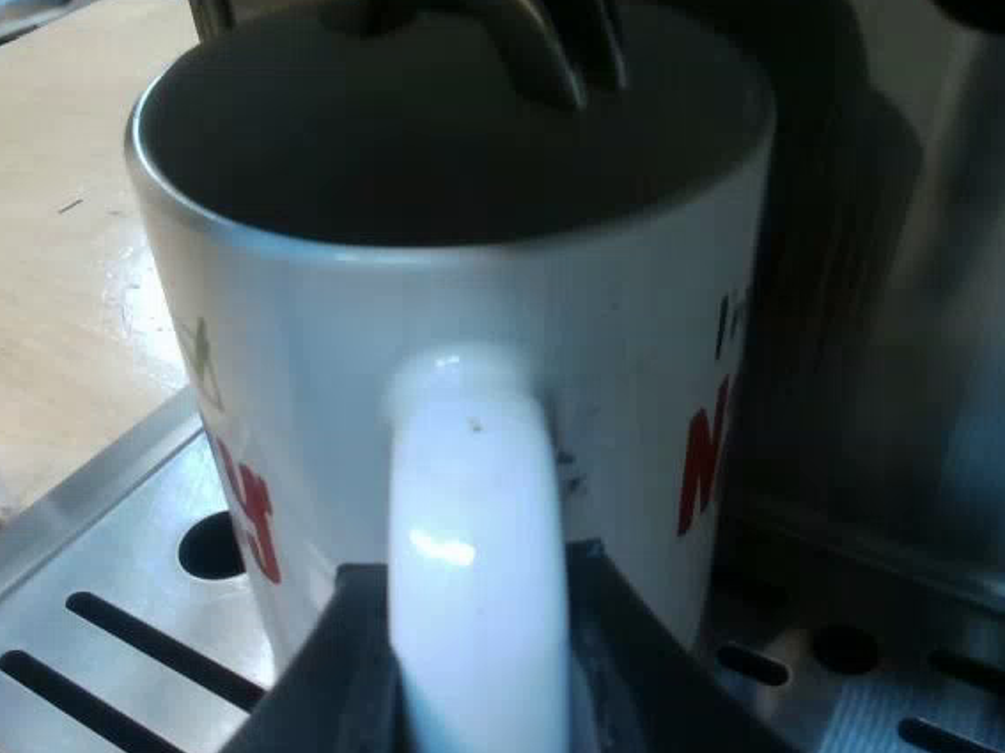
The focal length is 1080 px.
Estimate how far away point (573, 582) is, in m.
0.10
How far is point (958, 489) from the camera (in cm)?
18.1
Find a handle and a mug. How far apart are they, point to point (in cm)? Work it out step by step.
Handle: pixel (477, 555), depth ≈ 9.8 cm
Mug: pixel (456, 298), depth ≈ 11.0 cm
Offset across the image ≈ 2.4 cm
Depth offset = 11.0 − 9.8 = 1.2 cm
Total distance = √(offset across the image² + depth offset²) = √(2.4² + 1.2²) = 2.7 cm
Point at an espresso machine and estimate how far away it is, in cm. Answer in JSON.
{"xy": [855, 667], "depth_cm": 18.2}
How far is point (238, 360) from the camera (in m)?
0.12
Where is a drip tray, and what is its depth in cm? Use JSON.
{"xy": [87, 658], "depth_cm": 19.5}
